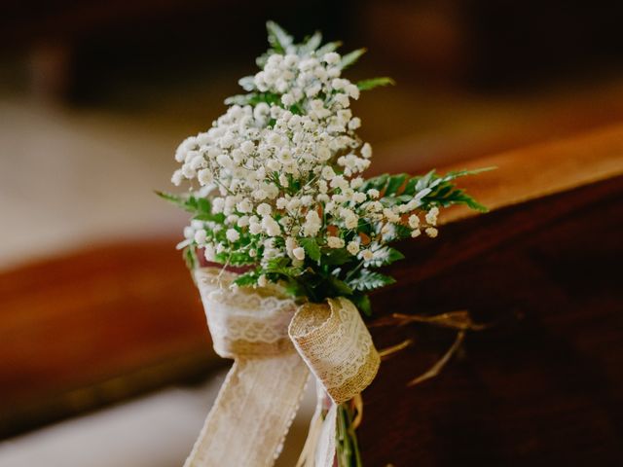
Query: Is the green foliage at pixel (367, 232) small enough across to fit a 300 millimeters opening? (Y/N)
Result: Y.
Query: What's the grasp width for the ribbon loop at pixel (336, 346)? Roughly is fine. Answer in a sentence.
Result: The width across the ribbon loop at pixel (336, 346) works out to 42 millimeters.
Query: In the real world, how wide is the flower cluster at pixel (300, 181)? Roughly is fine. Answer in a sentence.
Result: For the flower cluster at pixel (300, 181), the width is 144 millimeters.
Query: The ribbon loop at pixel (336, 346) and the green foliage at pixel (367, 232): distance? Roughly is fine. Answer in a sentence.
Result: The direct distance between the ribbon loop at pixel (336, 346) and the green foliage at pixel (367, 232) works out to 74 millimeters.
